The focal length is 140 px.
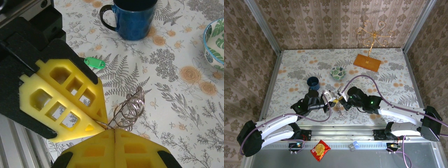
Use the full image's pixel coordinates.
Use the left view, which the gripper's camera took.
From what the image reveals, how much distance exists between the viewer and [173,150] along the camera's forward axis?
0.739ft

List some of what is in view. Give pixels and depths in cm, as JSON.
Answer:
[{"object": "green key", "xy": [94, 63], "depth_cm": 30.5}]

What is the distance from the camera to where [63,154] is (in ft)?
0.20

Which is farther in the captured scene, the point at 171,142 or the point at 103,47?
the point at 103,47

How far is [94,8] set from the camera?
1.285 feet

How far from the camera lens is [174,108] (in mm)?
255

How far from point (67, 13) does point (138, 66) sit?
26.8cm

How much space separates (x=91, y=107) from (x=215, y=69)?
29.9 cm

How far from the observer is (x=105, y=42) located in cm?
33.5

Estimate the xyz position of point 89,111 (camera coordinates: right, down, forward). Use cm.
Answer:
(-1.6, 1.9, 9.5)

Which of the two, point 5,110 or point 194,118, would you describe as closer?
point 5,110

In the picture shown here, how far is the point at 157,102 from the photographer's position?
0.26m

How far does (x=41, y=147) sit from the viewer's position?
251 millimetres

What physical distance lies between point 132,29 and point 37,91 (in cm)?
26.0

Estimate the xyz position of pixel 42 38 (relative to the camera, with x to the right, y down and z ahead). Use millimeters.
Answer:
(-42, -27, 80)

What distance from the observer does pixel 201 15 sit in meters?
0.35

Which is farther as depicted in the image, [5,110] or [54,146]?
[54,146]

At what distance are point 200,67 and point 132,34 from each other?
0.16 meters
